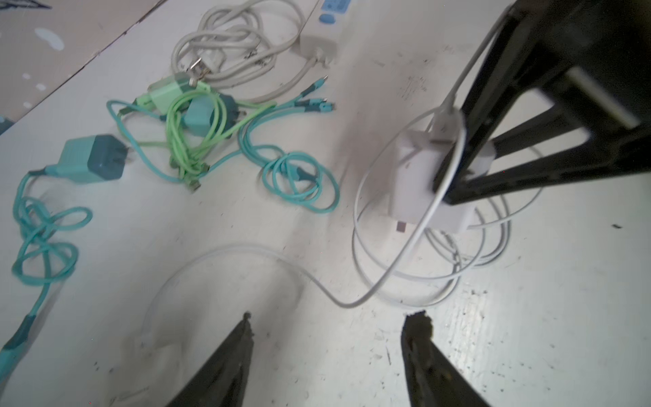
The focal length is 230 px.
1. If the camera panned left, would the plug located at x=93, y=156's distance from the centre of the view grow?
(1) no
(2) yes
1
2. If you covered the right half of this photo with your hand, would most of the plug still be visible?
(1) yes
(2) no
1
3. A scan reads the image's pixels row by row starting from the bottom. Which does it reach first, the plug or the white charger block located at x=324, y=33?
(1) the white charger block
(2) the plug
2
